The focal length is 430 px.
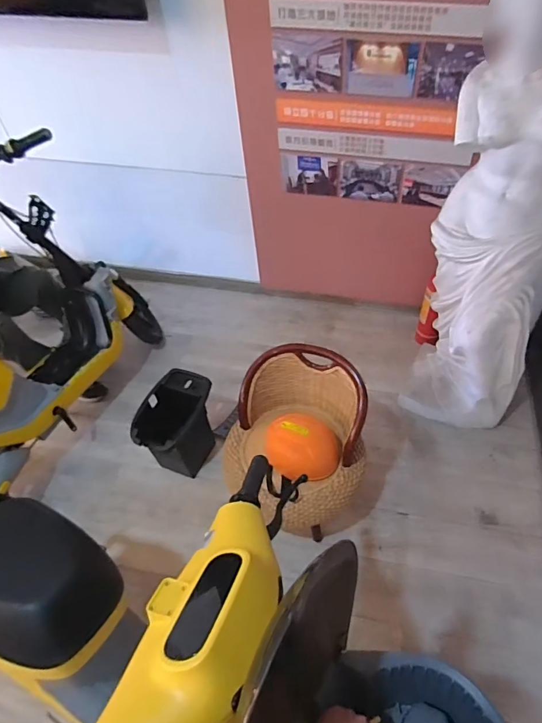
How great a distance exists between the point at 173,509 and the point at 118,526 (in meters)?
0.212

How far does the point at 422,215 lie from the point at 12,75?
6.072 feet

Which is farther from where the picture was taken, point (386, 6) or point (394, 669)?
point (386, 6)

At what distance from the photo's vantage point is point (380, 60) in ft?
5.104

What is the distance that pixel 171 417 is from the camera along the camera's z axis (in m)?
1.724

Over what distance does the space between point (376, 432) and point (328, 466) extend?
700mm

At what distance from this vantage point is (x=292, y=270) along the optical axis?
233.7cm

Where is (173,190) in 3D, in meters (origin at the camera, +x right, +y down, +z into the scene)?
(-0.451, -0.807, 2.199)

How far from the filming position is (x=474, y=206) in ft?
4.552

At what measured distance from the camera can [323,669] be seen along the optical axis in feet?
1.992

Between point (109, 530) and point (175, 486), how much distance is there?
0.285 m

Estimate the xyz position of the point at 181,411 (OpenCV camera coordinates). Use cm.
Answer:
(-34.2, 21.0, 172.7)

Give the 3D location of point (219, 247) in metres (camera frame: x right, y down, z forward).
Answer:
(-0.257, -0.590, 2.374)

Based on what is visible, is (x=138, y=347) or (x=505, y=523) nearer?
(x=505, y=523)

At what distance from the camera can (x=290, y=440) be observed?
4.352ft

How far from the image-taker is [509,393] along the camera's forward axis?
5.528 feet

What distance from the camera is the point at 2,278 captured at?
195.7cm

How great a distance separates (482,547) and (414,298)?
123.4 centimetres

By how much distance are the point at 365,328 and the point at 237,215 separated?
882 millimetres

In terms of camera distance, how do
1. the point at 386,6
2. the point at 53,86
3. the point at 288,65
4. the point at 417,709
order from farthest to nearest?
the point at 53,86 > the point at 288,65 > the point at 386,6 > the point at 417,709

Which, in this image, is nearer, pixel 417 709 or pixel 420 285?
pixel 417 709

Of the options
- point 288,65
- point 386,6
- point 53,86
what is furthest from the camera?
point 53,86

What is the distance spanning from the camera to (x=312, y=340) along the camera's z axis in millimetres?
2419
